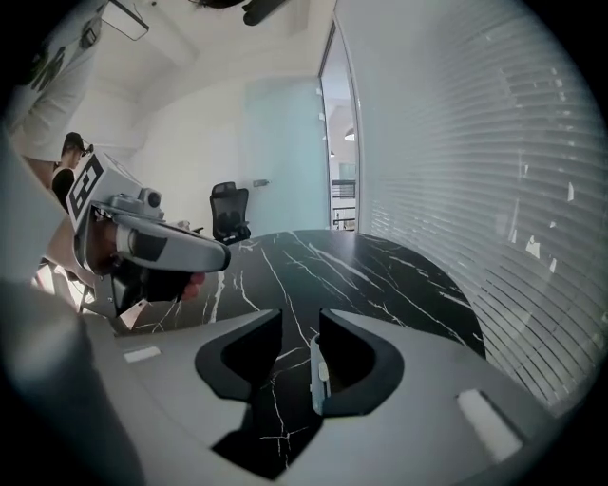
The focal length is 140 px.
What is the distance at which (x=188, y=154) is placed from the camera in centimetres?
151.0

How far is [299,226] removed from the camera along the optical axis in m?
1.92

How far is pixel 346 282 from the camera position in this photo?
0.33 m

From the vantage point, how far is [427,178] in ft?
1.17

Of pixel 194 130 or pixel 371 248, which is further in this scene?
pixel 194 130

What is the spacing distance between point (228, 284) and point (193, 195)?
211.7 cm

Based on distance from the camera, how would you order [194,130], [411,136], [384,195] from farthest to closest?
[194,130]
[384,195]
[411,136]

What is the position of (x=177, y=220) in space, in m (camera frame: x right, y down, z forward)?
(-2.053, -0.316, 1.857)

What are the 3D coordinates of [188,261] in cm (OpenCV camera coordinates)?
(-9.3, 1.7, 9.6)

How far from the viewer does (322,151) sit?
5.263 feet

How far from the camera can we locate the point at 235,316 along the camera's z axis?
0.25 meters

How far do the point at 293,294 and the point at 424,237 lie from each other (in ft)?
1.55

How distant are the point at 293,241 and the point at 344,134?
389.2cm

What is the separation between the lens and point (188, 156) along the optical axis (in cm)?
152.0

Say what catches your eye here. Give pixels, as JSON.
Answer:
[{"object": "knife", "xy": [316, 371]}]

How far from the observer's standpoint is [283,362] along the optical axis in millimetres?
168

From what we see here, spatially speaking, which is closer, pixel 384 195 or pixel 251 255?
pixel 251 255

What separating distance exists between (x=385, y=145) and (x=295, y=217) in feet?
4.71
